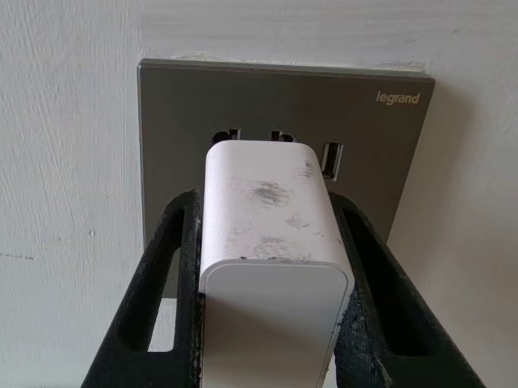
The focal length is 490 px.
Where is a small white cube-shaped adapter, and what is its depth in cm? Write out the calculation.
Pixel: (276, 279)
Edges: (199, 282), (353, 282)
Apparent span = 353 - 199 = 154 px
Real span ~ 3.0 cm
Depth = focal length * real span / apparent span = 490 * 3.0 / 154 = 9.5 cm
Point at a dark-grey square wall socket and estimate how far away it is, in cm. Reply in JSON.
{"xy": [342, 110], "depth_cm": 13.9}
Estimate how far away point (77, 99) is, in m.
0.146
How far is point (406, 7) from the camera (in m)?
0.130
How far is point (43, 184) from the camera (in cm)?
16.3
